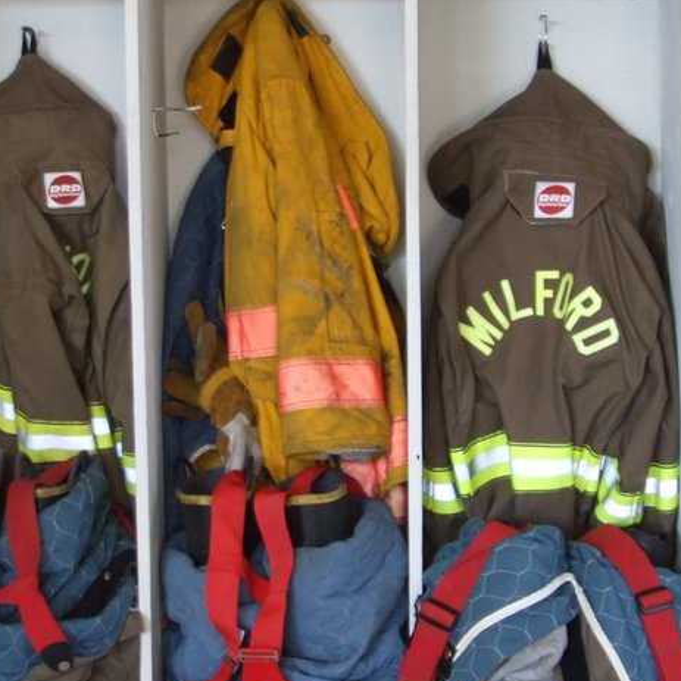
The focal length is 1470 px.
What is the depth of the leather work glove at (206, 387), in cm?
264.1
